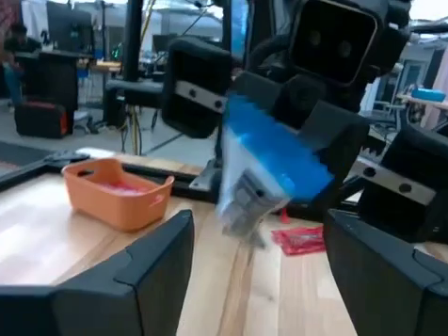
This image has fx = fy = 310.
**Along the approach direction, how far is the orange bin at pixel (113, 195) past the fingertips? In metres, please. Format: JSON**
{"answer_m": 0.264}

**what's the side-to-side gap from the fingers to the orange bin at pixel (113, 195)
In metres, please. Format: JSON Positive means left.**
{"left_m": 0.166}

